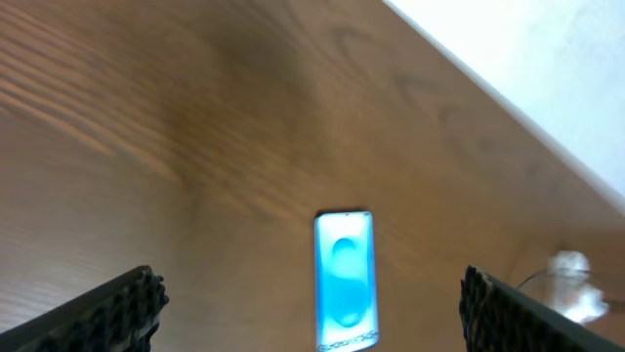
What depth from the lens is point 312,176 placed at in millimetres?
363

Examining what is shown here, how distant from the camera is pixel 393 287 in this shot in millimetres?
399

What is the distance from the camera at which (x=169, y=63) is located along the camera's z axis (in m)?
0.30

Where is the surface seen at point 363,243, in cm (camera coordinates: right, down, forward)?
(5.7, 7.9, 37.4)

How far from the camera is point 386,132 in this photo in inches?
16.63

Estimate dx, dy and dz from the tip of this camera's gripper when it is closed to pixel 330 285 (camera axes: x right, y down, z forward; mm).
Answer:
(18, 86, 255)

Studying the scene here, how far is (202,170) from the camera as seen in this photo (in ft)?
1.01

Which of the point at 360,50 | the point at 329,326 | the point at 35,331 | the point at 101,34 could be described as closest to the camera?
the point at 35,331

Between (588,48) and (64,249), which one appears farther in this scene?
(588,48)

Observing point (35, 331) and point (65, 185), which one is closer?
point (35, 331)

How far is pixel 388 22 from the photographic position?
447 millimetres

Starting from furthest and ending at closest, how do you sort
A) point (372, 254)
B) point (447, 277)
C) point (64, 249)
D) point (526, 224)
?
1. point (526, 224)
2. point (447, 277)
3. point (372, 254)
4. point (64, 249)

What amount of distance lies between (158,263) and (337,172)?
8.25 inches

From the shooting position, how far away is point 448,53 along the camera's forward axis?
0.50 metres

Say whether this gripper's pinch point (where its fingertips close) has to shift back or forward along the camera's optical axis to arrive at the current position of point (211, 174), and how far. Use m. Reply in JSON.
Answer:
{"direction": "forward", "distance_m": 0.215}

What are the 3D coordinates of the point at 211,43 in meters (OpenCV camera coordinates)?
(-0.107, -0.137, 0.324)

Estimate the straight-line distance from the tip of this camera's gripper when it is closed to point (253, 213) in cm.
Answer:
23.9

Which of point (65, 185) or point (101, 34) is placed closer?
point (65, 185)

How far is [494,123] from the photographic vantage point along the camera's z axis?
542 millimetres

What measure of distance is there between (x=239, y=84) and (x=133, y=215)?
16.4cm

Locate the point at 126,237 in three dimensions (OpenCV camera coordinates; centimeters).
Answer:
(-16.2, 5.2, 27.1)

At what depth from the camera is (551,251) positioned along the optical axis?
1.907 feet

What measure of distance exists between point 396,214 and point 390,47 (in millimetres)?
232

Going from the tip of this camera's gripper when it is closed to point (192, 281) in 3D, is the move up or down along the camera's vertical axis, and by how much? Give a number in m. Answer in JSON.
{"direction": "down", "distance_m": 0.063}

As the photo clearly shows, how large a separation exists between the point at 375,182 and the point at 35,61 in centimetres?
35.3

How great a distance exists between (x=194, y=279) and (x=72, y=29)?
0.794ft

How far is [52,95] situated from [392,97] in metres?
0.37
